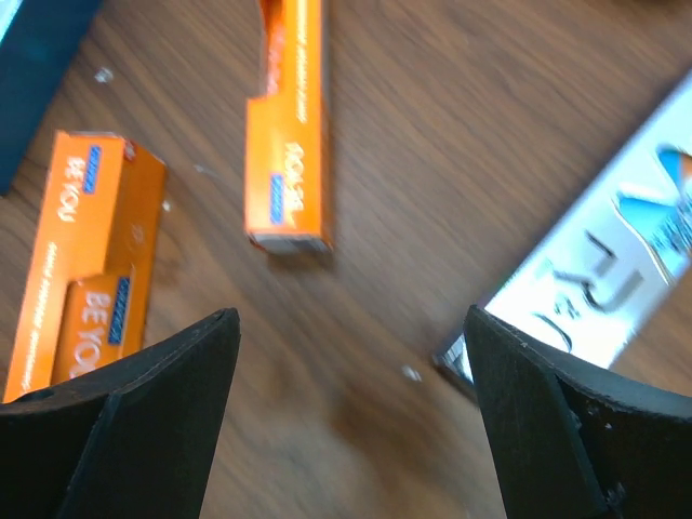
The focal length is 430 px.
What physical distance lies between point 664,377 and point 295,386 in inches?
6.70

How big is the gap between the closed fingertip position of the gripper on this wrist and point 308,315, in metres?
0.062

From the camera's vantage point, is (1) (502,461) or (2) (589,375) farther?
(1) (502,461)

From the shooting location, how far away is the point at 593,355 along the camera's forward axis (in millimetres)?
158

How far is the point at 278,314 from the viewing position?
8.22 inches

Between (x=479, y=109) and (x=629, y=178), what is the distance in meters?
0.082

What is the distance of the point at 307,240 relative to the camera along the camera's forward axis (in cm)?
18.6

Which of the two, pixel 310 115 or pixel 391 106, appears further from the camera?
pixel 391 106

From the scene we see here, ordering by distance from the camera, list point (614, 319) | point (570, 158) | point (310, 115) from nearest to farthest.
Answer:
point (614, 319) → point (310, 115) → point (570, 158)

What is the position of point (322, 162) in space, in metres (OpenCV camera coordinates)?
(-0.014, -0.046, 0.190)

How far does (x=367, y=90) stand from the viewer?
224 millimetres

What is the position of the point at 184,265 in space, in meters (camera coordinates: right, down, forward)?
(-0.087, 0.000, 0.216)

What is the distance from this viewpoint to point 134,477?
81 mm

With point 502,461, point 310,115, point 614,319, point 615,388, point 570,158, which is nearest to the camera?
point 615,388

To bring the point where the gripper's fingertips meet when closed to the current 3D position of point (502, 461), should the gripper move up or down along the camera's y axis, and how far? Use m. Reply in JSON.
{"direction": "down", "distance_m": 0.035}

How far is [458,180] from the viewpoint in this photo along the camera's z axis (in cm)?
21.3

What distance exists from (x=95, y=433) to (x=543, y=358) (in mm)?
89

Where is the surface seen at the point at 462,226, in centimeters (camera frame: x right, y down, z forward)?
(5.3, -1.9, 20.9)

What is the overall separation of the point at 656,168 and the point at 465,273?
88 millimetres

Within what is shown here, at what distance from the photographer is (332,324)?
8.12 inches

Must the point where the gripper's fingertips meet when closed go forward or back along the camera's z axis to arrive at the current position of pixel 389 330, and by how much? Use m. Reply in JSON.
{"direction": "forward", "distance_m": 0.055}

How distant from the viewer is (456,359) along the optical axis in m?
0.180

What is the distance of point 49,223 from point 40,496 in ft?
0.526

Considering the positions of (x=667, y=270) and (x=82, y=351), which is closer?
(x=667, y=270)

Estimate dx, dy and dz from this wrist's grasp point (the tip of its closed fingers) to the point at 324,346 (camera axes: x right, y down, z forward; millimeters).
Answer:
(-13, 21, 56)

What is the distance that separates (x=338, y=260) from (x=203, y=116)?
4.26 inches

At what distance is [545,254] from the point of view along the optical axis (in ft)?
0.544
